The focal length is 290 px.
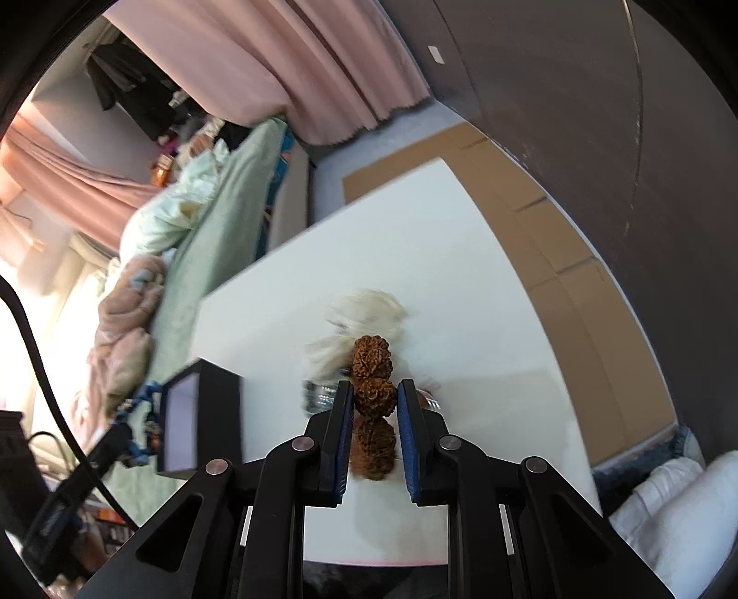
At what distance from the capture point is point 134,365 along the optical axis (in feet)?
1.394

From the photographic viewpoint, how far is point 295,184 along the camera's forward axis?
111.8cm

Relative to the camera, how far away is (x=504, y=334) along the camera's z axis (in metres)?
0.169

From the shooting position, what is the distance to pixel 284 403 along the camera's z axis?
0.237 m

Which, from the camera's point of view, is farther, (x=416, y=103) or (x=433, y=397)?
(x=416, y=103)

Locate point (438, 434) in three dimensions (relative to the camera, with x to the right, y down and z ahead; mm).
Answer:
(22, 42, 80)

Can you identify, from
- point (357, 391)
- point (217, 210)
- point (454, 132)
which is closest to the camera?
point (357, 391)

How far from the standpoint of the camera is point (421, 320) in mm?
208

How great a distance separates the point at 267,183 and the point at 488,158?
0.791 m

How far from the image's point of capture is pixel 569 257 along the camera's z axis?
0.578m

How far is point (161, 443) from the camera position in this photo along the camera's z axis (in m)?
0.228

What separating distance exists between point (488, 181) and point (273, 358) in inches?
34.49

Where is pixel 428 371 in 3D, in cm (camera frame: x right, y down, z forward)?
(4.0, 4.8, 18.5)

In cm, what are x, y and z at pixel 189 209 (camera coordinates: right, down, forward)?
(-53.4, -27.9, 70.4)

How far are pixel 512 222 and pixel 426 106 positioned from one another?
110.0 centimetres

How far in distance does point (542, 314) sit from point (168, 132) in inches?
114.86

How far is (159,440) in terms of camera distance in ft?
0.748

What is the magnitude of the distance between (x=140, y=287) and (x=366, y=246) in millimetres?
634

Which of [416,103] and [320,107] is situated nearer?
[320,107]

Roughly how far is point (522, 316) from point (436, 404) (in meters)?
0.080

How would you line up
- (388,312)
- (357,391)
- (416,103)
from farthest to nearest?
(416,103) → (388,312) → (357,391)

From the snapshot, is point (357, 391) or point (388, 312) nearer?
point (357, 391)

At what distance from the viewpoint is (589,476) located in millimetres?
97
